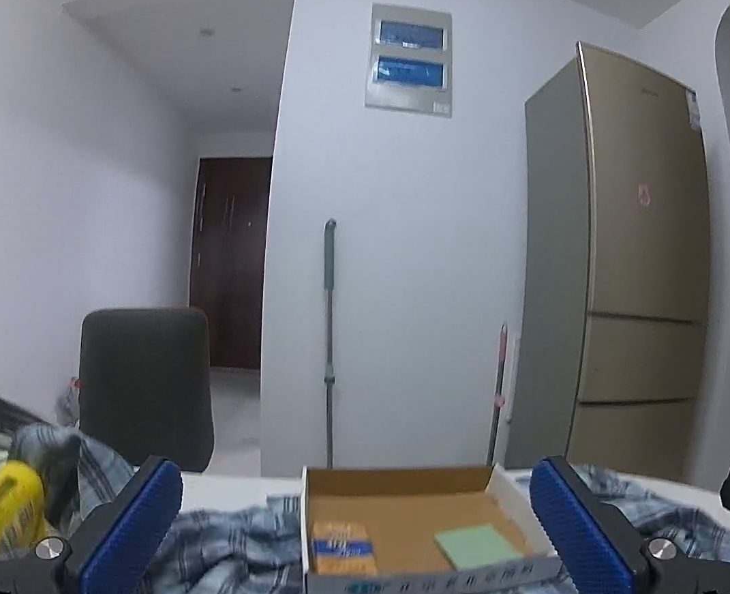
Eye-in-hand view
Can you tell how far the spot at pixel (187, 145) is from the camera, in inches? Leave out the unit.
145.1

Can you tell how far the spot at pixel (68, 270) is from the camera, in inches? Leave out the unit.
77.1

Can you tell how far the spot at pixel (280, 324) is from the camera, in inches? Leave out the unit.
58.0

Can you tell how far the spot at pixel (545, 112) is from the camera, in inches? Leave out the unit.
50.8

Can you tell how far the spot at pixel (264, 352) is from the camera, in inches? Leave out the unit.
57.9

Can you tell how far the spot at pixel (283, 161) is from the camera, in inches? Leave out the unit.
57.4

